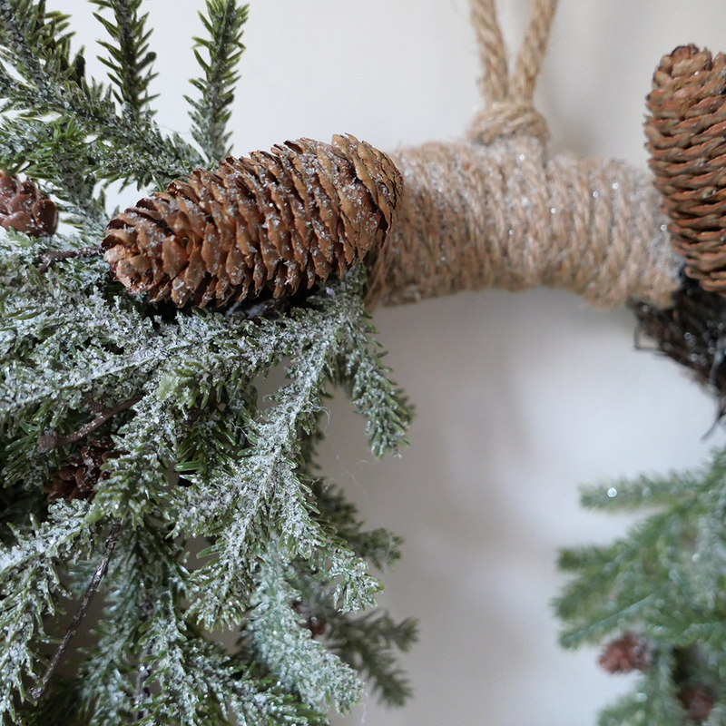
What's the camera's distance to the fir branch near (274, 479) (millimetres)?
245 mm
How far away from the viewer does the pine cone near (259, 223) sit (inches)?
9.7 in
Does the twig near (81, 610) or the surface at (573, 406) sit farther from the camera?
The surface at (573, 406)
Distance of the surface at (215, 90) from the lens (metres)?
0.273 m
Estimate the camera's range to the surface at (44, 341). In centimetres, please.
24.4 cm
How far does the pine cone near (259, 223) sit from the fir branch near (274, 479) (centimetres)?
7.5 cm
